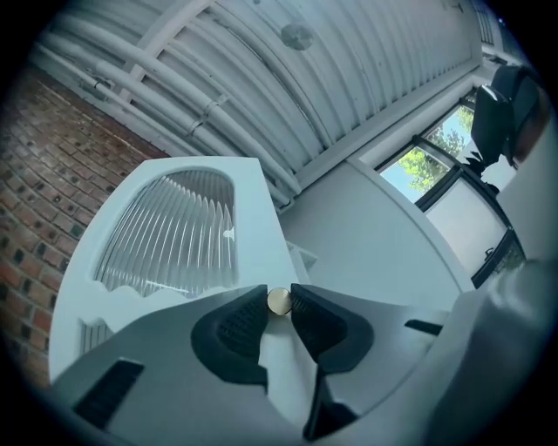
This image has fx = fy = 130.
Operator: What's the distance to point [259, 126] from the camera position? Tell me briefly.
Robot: Relative to the camera, point [259, 126] sits at a depth of 125 centimetres.
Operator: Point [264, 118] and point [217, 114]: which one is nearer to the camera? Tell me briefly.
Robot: Between point [264, 118] and point [217, 114], the one more in the foreground is point [217, 114].
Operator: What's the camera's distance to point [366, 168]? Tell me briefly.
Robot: Looking through the camera, point [366, 168] is about 127 centimetres away.
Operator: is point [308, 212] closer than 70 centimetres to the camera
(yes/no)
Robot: No.
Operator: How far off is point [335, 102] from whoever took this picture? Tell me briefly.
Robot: Relative to the camera, point [335, 102] sits at a depth of 117 centimetres.
